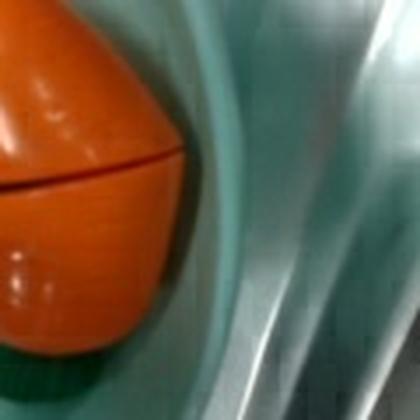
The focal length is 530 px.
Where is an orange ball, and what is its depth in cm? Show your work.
Location: (92, 166)
Edge pixels: (92, 33), (92, 348)
Size in the image = 348 - 33 = 315 px
Actual size ≈ 4.7 cm
Distance = focal length × actual size / size in the image = 530 × 4.7 / 315 = 7.9 cm
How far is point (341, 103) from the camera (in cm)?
9.2
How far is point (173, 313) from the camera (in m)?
0.09
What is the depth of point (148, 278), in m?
0.09
